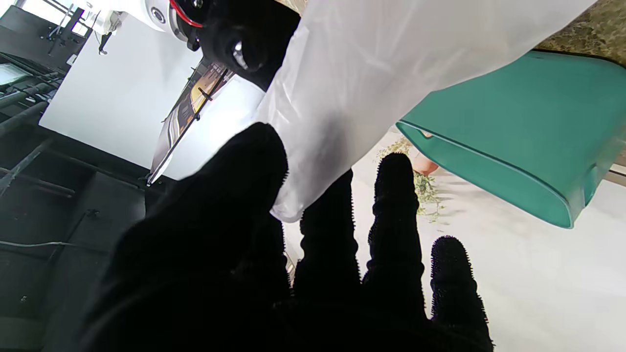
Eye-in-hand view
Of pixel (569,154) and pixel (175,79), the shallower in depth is pixel (569,154).
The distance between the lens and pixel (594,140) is 0.258 m.
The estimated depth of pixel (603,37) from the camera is 0.251 m.
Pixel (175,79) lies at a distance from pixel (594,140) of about 2.915 m.
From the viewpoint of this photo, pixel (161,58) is 2.367 m away.
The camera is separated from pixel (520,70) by 0.312 m.
